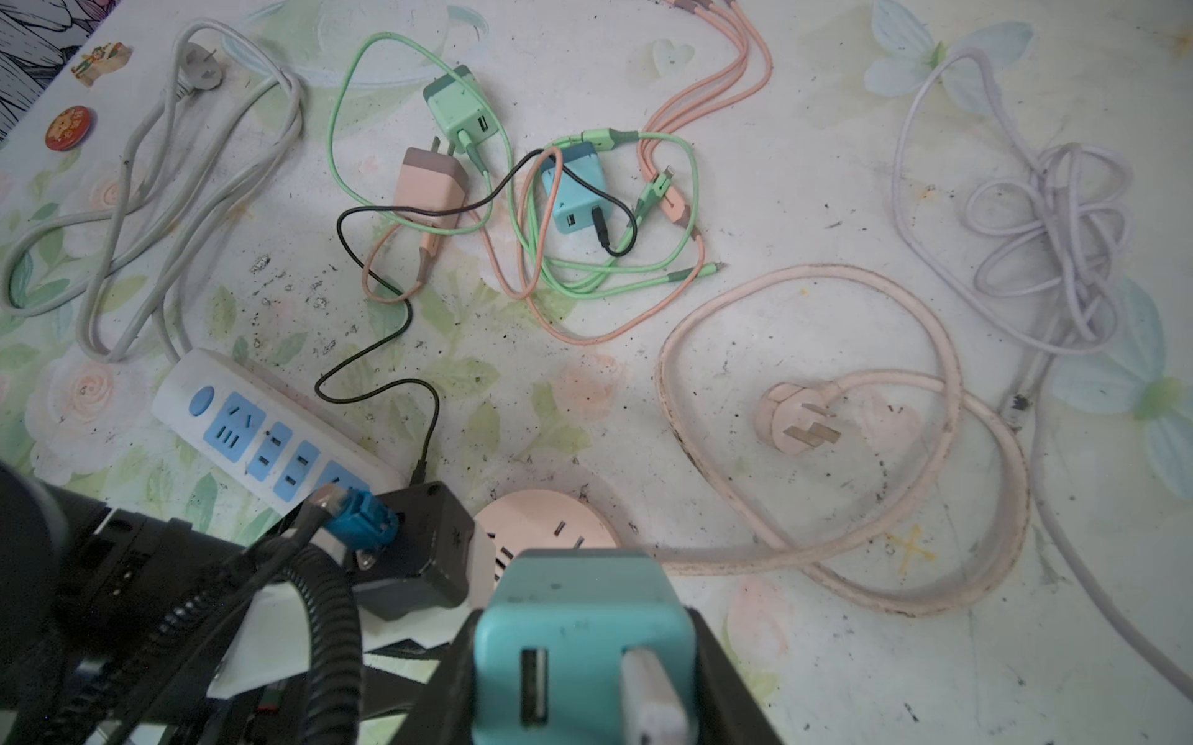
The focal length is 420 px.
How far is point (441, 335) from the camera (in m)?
0.30
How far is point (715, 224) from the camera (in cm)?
28.9
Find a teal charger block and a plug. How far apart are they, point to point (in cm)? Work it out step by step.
Teal charger block: at (578, 606), depth ≈ 7.7 cm
Plug: at (793, 415), depth ≈ 22.5 cm
Gap across the image ≈ 11.6 cm
Depth gap = 22.5 - 7.7 = 14.8 cm
Total distance = sqrt(gap across the image^2 + depth gap^2) = sqrt(11.6^2 + 14.8^2) = 18.8 cm
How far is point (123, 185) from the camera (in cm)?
34.9
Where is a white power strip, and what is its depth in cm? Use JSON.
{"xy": [258, 436], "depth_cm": 26.6}
